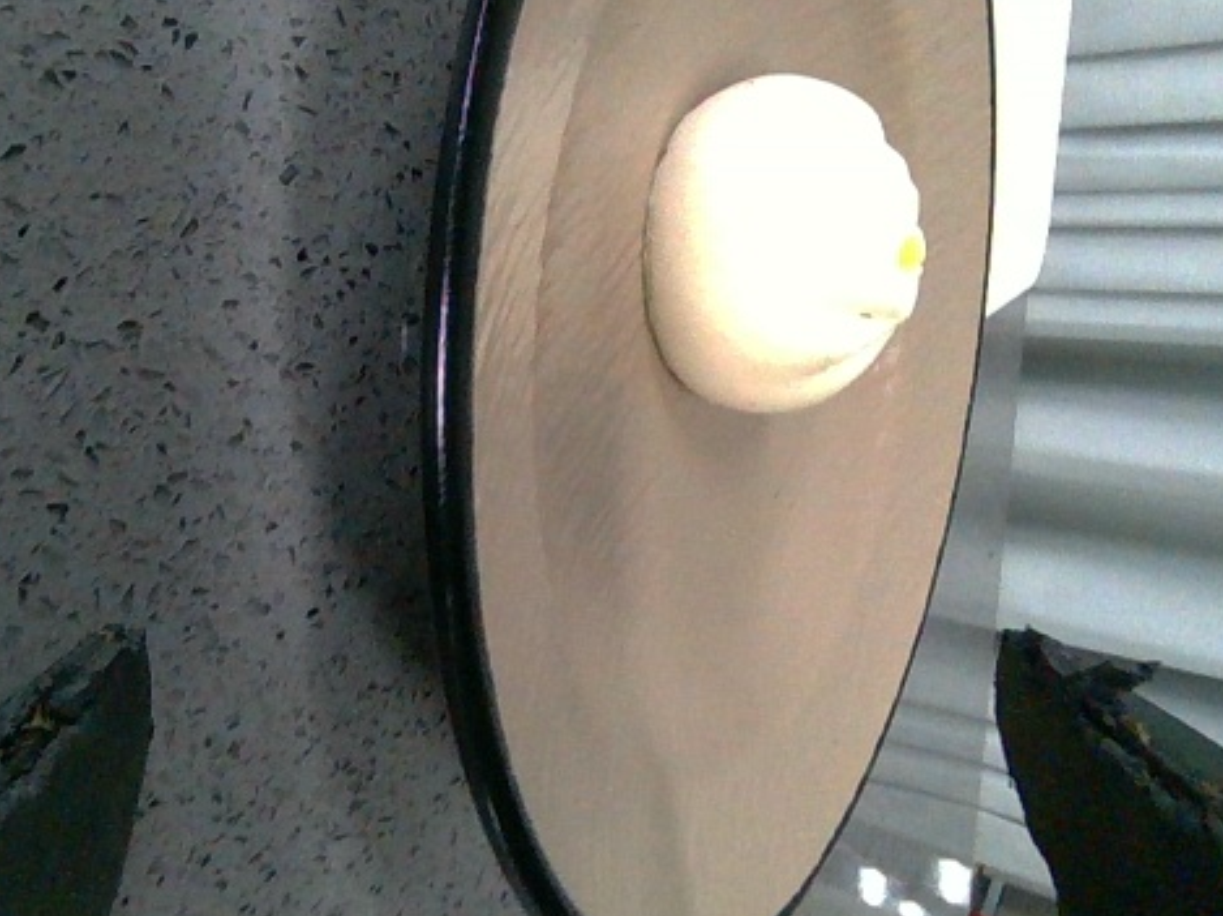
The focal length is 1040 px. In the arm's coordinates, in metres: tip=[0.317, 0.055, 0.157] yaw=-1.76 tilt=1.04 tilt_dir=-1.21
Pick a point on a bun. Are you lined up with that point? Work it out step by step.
Bun: pixel (780, 241)
Where the gripper would land if lowered straight down: (474, 646)
Offset right in the picture ≈ 0.073 m
Offset up in the picture ≈ 0.049 m
Picture right, in the arm's axes = (cos(yaw), sin(yaw)) = (cos(-1.76), sin(-1.76)) = (-0.188, -0.982)
Picture up, in the arm's axes = (-sin(yaw), cos(yaw)) = (0.982, -0.188)
Move = offset right × picture right + offset up × picture up = 0.073 × (-0.188, -0.982) + 0.049 × (0.982, -0.188) = (0.034, -0.081) m
Goal = tip + move = (0.317, 0.055) + (0.034, -0.081) = (0.351, -0.026) m
Length of the move = √(0.034² + (-0.081)²) = 0.088 m
Lined up (within 0.02 m)? 0.088 ≥ 0.02, so no
